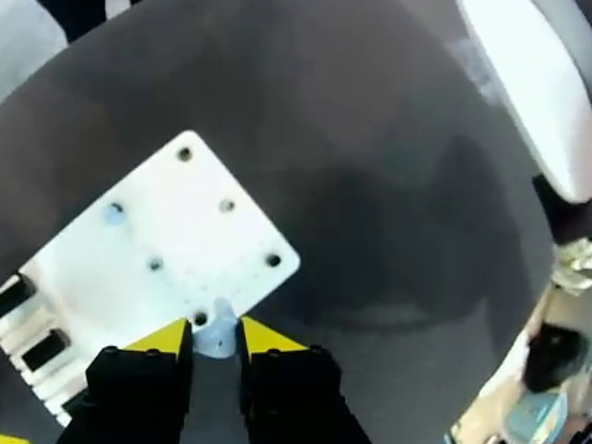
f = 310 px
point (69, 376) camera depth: 0.207 metres
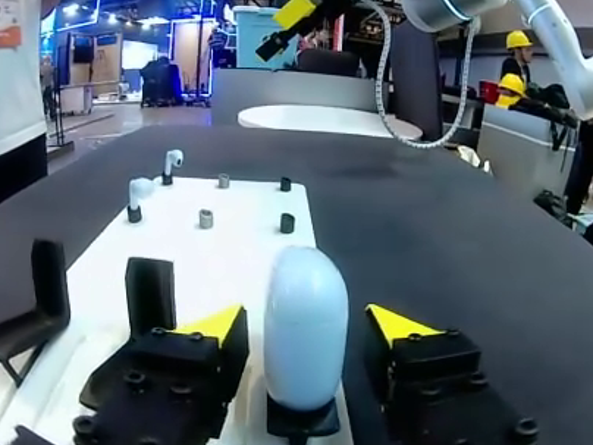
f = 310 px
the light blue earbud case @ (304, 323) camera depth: 0.077 metres
